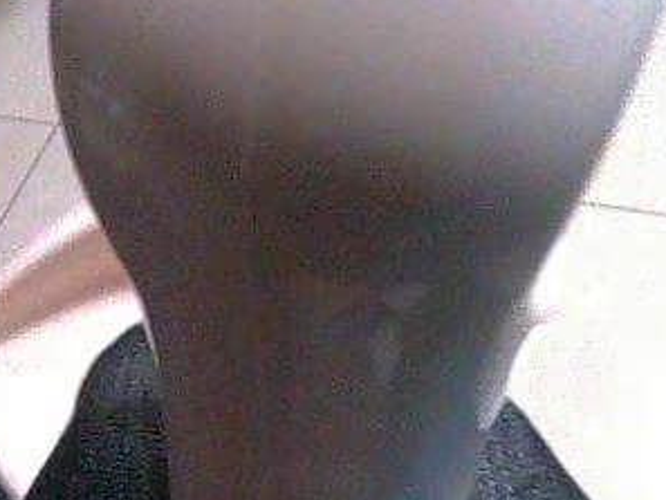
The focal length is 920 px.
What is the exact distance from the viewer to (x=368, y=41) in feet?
0.202

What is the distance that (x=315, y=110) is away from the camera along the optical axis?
0.203ft

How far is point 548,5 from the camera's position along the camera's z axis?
6.5 cm

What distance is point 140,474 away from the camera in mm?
64

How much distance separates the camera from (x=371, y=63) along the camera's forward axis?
6.2 cm

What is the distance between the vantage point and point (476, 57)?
0.206 ft

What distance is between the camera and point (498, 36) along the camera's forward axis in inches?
2.49
